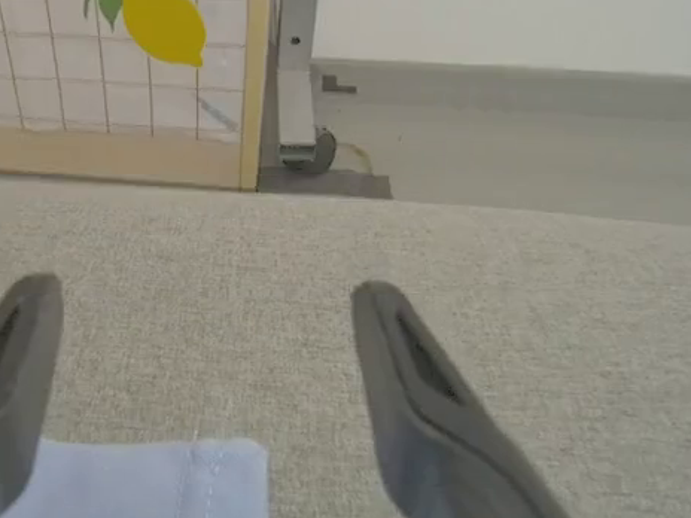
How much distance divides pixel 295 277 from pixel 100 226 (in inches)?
2.55

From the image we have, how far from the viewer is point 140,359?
0.188 m

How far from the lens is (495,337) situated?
0.223 m

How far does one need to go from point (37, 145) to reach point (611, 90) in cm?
63.9

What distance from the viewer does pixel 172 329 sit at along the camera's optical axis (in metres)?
0.198

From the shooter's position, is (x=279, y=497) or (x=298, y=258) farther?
(x=298, y=258)

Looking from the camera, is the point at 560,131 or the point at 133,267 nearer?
the point at 133,267

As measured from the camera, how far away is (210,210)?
0.244m

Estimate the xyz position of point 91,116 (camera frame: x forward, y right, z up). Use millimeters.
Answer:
(685, -247, 140)

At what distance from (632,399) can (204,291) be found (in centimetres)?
11.9

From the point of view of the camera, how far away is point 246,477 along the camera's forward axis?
172mm

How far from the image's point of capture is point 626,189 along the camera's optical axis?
0.842 metres

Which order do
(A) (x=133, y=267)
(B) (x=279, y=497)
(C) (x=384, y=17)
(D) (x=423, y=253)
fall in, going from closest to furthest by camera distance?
(B) (x=279, y=497)
(A) (x=133, y=267)
(D) (x=423, y=253)
(C) (x=384, y=17)

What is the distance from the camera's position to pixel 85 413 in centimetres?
17.3

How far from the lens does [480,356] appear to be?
0.710ft

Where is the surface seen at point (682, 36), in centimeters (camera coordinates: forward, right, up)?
(85.6, 34.9, 23.7)

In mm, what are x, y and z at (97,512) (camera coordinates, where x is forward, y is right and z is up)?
(157, -54, -57)

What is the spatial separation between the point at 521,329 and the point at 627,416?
0.112ft

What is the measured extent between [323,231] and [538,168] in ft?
2.128

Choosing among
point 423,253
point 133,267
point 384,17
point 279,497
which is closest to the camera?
point 279,497

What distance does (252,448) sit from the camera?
0.177 metres

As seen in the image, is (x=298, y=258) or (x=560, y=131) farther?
(x=560, y=131)

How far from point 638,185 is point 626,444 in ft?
2.277
